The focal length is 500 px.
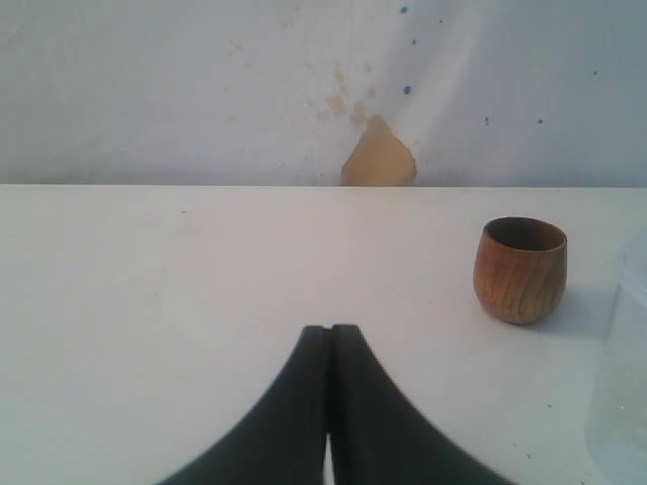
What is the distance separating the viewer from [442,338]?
36.8cm

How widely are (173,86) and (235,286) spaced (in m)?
0.319

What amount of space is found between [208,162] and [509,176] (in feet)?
1.320

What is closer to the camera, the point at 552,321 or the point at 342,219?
the point at 552,321

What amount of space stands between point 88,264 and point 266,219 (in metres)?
0.186

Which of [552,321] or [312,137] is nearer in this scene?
[552,321]

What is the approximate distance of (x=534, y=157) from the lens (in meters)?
0.642

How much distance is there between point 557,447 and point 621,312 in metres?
0.095

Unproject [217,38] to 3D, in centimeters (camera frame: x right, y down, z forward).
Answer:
(-12.4, -21.7, 59.9)

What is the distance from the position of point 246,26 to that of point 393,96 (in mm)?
195

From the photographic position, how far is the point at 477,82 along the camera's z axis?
23.67 inches

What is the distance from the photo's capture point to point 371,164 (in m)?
0.664

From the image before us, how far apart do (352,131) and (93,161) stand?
14.23 inches

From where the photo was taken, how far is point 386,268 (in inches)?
18.15

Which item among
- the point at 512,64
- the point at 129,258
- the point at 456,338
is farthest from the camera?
the point at 512,64

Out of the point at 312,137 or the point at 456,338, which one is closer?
the point at 456,338

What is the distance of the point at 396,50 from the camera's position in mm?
590

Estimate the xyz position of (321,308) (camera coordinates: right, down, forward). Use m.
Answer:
(0.000, 0.072, 0.406)

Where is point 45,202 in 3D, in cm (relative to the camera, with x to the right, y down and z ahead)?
(-34.3, -2.2, 62.6)

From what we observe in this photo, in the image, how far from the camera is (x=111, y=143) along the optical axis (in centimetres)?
68.0

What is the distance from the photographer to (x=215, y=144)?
2.193ft

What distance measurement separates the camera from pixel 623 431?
0.817ft

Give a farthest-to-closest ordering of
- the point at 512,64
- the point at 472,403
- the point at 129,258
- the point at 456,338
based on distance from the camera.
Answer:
the point at 512,64
the point at 129,258
the point at 456,338
the point at 472,403
